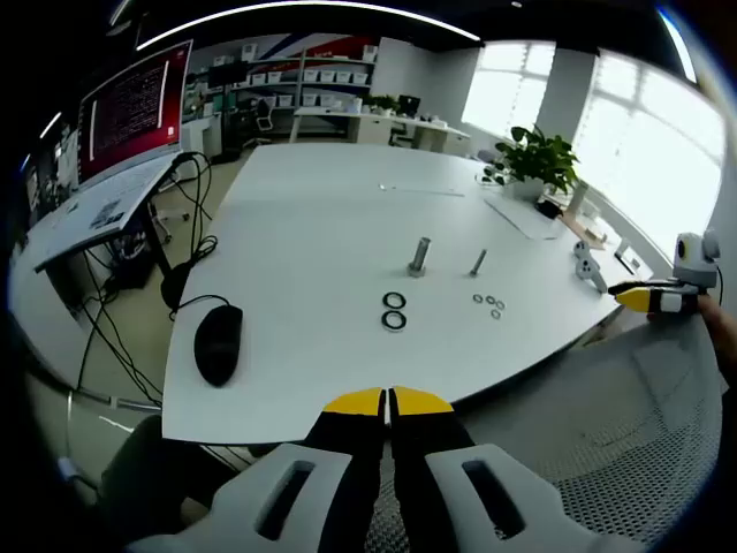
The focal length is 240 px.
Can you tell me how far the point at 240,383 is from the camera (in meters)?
0.23

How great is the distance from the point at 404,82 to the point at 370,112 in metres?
2.33

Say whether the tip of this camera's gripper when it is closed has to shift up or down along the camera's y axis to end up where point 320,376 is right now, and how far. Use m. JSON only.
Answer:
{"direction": "down", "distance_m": 0.060}

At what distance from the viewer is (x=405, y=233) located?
512mm

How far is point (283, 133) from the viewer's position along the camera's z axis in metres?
4.29

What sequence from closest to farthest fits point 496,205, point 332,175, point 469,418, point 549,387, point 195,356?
1. point 195,356
2. point 469,418
3. point 549,387
4. point 332,175
5. point 496,205

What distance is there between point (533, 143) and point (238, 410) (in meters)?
1.27

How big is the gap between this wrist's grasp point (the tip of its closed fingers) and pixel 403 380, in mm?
168

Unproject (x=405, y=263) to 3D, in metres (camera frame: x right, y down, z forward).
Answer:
(0.043, -0.031, 0.436)

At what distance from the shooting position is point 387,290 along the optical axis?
1.245 feet

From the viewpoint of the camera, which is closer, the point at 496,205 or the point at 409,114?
the point at 496,205

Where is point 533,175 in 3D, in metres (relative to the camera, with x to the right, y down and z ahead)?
(0.656, -0.452, 0.834)

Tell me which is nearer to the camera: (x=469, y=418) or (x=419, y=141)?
(x=469, y=418)

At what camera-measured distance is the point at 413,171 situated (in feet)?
2.82

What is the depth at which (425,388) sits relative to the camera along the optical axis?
10.58 inches

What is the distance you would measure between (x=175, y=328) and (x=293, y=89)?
560.9 cm

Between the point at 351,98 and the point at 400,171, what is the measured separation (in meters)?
2.96

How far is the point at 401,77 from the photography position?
4.02m

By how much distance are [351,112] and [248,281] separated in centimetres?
320.5

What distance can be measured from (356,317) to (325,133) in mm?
5359

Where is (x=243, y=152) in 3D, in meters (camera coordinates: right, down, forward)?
(-2.502, -2.314, 3.456)

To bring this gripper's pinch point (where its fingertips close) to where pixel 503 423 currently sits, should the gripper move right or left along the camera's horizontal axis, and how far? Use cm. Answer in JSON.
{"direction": "right", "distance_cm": 16.0}

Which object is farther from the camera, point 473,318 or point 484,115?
point 484,115

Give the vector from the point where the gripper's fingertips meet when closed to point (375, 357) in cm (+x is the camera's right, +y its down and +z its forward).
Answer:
(-0.5, 4.5, 16.8)

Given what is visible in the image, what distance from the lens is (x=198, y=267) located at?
1.126 feet

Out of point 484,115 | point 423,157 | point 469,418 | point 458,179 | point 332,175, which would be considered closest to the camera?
point 469,418

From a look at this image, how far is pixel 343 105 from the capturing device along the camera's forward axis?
2729mm
